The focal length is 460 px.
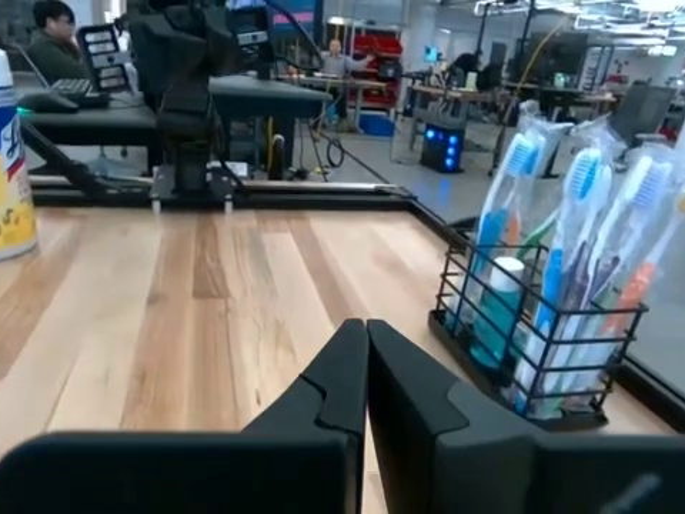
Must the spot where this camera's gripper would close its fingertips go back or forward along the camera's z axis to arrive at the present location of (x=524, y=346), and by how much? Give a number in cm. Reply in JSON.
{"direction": "forward", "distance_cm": 23.7}

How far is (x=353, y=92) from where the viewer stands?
567.6cm

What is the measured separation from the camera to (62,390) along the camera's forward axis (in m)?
0.324

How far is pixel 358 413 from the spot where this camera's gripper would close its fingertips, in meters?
0.046

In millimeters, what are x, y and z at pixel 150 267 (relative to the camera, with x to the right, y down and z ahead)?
(-219, 12, 515)

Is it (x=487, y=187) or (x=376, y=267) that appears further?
(x=487, y=187)

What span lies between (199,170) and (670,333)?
2544mm

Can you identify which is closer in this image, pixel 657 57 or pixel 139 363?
pixel 139 363

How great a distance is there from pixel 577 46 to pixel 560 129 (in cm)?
502.1

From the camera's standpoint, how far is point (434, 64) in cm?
525.3

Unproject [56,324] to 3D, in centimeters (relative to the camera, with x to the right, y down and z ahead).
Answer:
(-25.3, 6.0, 39.5)

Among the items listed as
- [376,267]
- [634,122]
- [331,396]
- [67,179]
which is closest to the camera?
[331,396]

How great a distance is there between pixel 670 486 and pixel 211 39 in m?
0.453

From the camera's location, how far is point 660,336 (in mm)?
2320

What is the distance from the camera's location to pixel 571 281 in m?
0.315

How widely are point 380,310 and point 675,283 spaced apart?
3.207m

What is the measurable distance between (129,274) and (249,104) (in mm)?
743

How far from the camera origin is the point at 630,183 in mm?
298

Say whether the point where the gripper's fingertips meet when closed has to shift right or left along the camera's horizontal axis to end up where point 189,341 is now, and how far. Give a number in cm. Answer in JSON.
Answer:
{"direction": "left", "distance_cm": 14.0}

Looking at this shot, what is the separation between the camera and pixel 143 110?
43.44 inches

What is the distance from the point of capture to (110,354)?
367 mm

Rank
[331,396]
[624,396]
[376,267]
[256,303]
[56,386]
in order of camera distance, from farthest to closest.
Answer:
1. [376,267]
2. [256,303]
3. [624,396]
4. [56,386]
5. [331,396]

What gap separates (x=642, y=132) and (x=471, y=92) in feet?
5.516

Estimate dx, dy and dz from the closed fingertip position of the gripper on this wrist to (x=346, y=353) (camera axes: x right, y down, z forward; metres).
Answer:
(-0.005, -0.001, -0.025)

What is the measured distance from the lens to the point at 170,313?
1.422 feet

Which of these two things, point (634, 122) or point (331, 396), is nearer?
point (331, 396)

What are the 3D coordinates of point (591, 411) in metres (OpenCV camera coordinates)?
(0.185, 0.115, 0.350)
